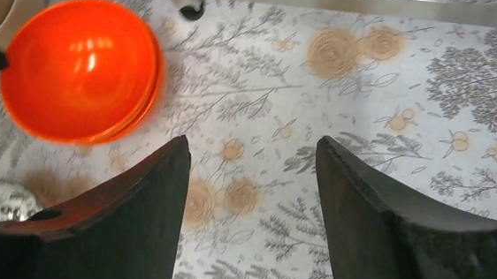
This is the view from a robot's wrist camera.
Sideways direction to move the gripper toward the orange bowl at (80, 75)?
Left.
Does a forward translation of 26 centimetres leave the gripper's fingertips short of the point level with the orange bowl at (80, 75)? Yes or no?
No.
